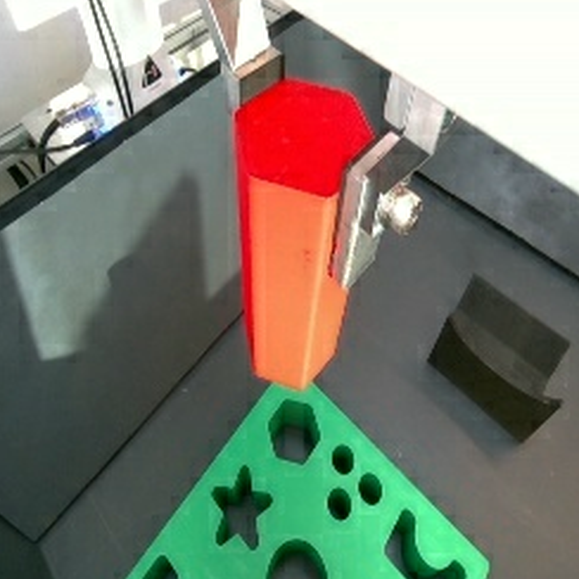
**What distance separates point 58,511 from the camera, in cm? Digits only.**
37.5

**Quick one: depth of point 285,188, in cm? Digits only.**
11.3

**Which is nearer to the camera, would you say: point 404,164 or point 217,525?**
point 404,164

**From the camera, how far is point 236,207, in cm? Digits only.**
48.5

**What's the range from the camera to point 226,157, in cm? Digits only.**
47.7

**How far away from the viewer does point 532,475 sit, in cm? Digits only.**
40.7

